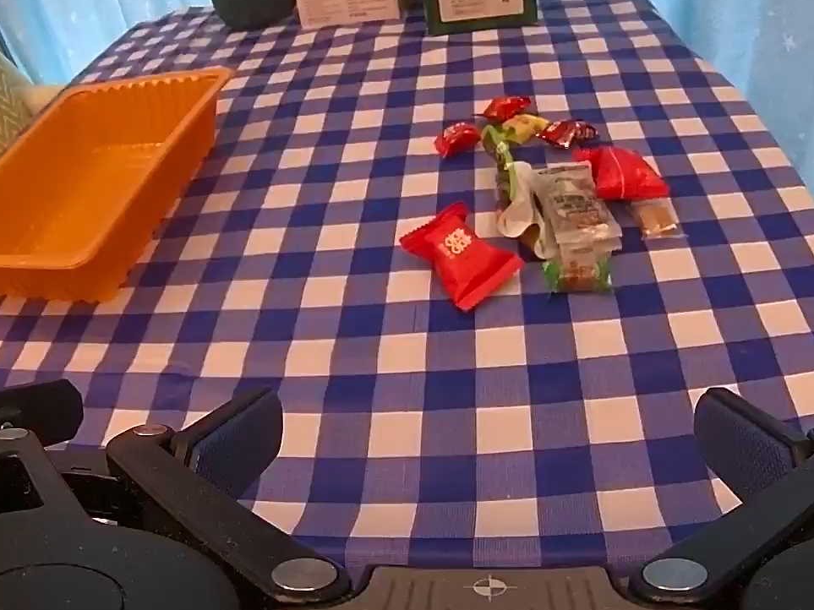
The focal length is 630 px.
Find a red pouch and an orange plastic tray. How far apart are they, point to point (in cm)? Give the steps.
Red pouch: at (473, 268), depth ≈ 37.7 cm
Orange plastic tray: at (69, 207), depth ≈ 49.8 cm
Difference across the image ≈ 38.7 cm
Depth difference = 49.8 - 37.7 = 12.1 cm
Distance = √(difference across the image² + depth difference²) = √(38.7² + 12.1²) = 40.5 cm
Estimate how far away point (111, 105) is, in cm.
54.8
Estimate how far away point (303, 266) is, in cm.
41.5
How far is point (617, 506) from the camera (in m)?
0.269
